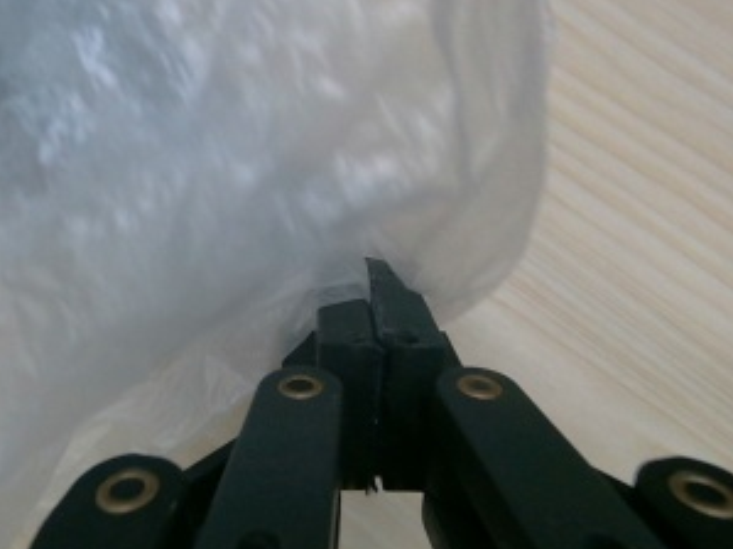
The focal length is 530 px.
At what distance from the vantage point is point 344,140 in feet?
0.50

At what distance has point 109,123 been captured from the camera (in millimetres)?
139

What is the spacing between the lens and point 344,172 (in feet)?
0.49

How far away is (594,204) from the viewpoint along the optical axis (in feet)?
0.54

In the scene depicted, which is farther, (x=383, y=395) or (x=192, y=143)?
(x=192, y=143)

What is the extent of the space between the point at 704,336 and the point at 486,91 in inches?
3.75

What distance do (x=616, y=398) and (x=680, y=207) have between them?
0.06 m

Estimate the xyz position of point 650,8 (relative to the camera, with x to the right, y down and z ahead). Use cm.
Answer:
(9.7, -9.1, 19.1)

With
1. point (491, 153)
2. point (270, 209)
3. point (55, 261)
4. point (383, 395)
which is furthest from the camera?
point (491, 153)

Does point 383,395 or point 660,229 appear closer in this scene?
point 383,395

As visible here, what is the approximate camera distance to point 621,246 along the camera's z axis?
0.16 meters

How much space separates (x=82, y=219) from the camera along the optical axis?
124mm

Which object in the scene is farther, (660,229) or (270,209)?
(660,229)

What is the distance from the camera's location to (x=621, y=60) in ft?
0.60

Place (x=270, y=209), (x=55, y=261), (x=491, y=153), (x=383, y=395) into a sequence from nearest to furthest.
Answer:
(x=383, y=395) < (x=55, y=261) < (x=270, y=209) < (x=491, y=153)

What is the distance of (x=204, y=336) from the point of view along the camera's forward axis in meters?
0.13

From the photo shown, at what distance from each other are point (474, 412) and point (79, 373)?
0.288ft

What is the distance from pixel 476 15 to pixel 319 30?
0.05 m

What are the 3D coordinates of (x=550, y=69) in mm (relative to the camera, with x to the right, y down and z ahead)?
(58, -65, 175)

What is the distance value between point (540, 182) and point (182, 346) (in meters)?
0.11

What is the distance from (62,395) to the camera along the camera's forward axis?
4.21 inches

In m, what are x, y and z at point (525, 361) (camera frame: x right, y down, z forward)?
(0.042, 0.023, 0.147)
